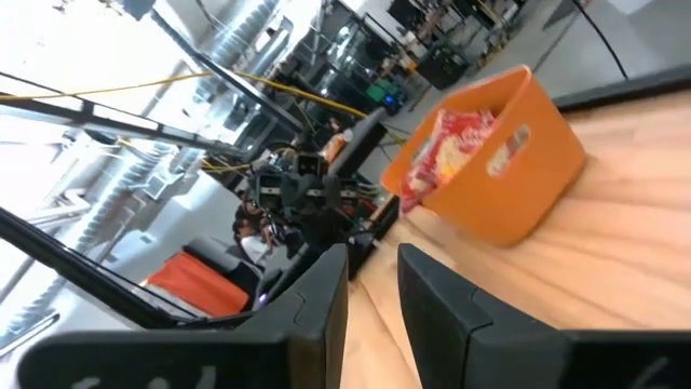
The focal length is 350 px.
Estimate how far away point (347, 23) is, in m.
5.101
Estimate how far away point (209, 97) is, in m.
5.233
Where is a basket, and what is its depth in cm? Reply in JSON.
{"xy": [492, 203], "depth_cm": 36.2}
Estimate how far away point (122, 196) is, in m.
4.590
